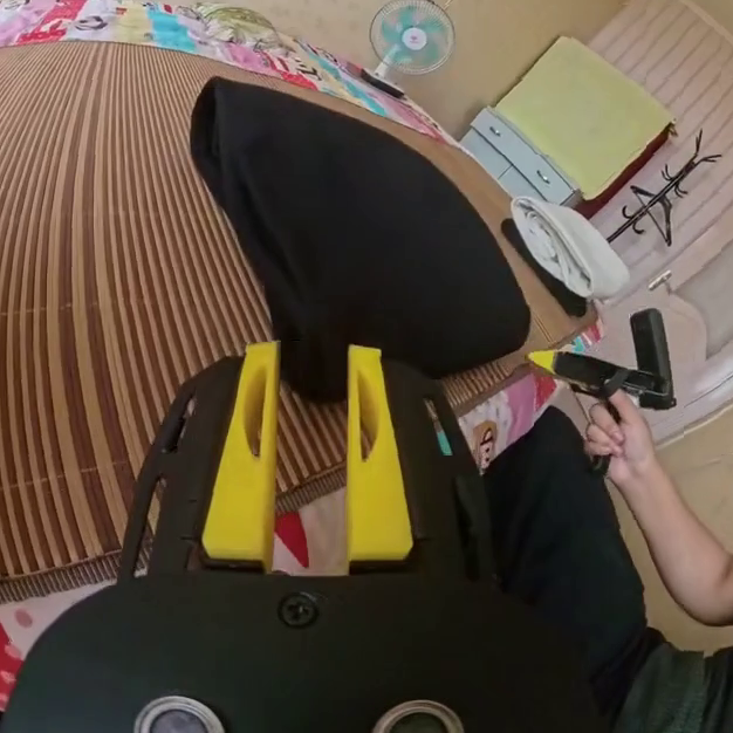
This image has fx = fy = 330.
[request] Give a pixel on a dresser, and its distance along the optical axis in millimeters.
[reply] [520, 155], 1838 mm
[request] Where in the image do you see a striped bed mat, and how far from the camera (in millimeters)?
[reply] [40, 272], 139 mm
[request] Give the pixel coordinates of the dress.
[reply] No dress in view
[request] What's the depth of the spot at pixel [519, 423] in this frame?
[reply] About 406 mm
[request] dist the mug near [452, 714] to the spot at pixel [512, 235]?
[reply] Mug not visible
